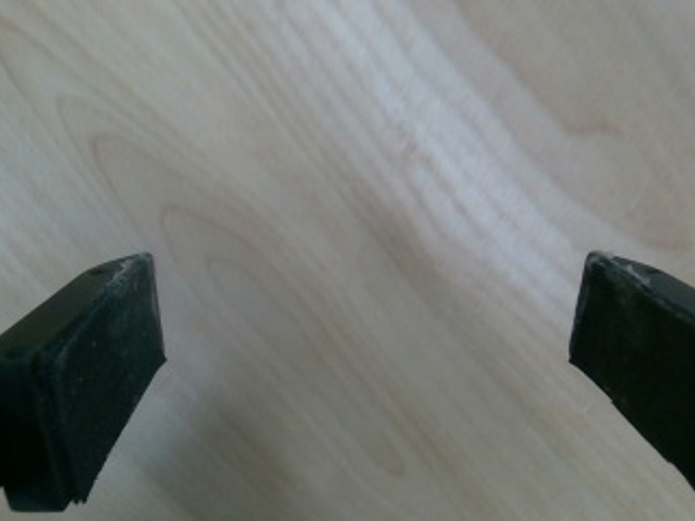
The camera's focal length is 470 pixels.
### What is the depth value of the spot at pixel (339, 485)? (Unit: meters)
0.169 m

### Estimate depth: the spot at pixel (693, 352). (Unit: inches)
2.6 in

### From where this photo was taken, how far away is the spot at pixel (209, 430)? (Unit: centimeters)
16.3 cm

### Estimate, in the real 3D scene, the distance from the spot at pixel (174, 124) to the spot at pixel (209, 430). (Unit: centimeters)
10.3 cm

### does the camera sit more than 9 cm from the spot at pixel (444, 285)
Yes

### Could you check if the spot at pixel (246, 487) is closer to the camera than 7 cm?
No

